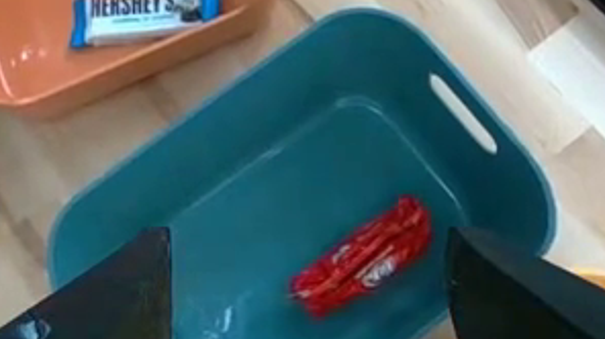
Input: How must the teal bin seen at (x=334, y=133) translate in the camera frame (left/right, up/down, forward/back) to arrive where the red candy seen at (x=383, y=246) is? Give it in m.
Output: Right by 0.022 m; down by 0.059 m; back by 0.033 m
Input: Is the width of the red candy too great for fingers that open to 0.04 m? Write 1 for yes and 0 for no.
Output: 0
